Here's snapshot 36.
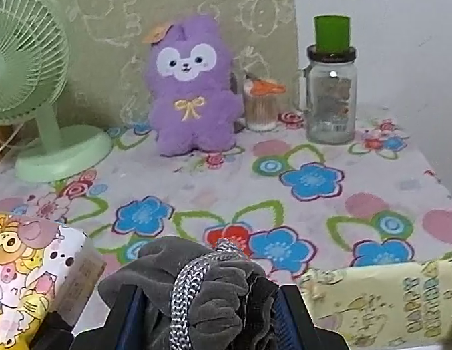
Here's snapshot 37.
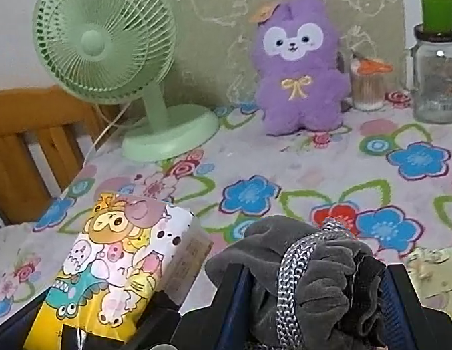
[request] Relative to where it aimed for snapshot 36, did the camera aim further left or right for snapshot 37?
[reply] Left
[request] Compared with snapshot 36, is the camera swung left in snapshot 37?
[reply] Yes
